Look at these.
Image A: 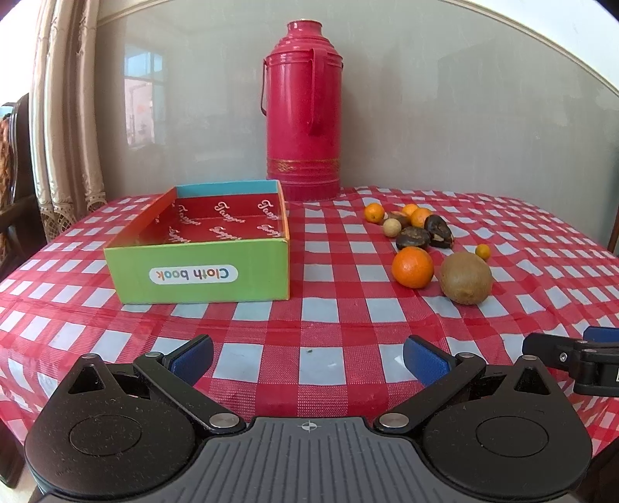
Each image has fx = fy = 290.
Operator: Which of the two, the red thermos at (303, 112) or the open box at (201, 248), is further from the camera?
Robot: the red thermos
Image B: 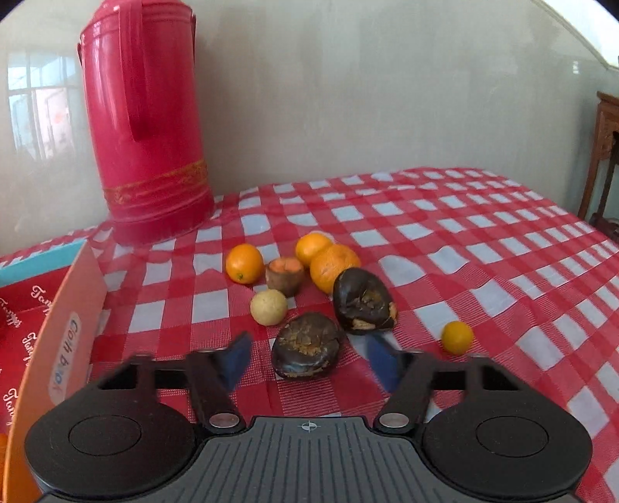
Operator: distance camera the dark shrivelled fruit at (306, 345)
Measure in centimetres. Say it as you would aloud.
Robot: fifteen centimetres
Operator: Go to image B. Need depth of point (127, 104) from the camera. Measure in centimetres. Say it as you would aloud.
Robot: twenty-one centimetres
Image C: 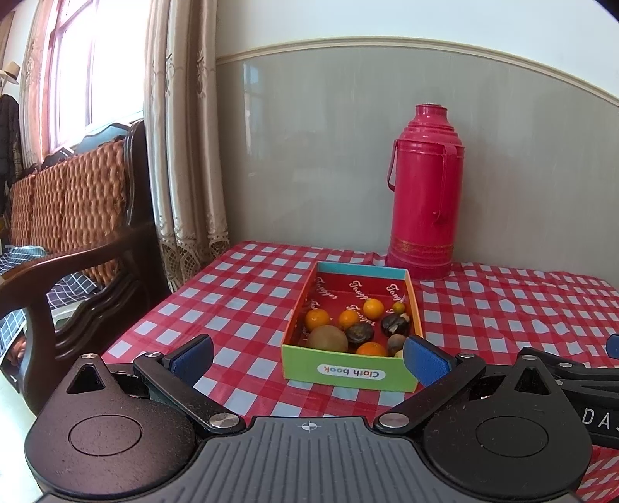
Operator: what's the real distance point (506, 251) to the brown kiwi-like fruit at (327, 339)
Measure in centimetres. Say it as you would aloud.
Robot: fifty-seven centimetres
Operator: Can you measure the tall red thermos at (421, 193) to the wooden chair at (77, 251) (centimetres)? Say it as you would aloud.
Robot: seventy-six centimetres
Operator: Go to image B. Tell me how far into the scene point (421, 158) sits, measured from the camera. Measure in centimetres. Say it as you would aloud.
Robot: fifty centimetres
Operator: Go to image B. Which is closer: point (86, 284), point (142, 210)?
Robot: point (86, 284)
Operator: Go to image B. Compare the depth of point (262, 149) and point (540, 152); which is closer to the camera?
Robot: point (262, 149)
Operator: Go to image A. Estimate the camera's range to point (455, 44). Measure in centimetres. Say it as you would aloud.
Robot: forty-seven centimetres
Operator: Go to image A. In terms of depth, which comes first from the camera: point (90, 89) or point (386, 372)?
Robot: point (386, 372)
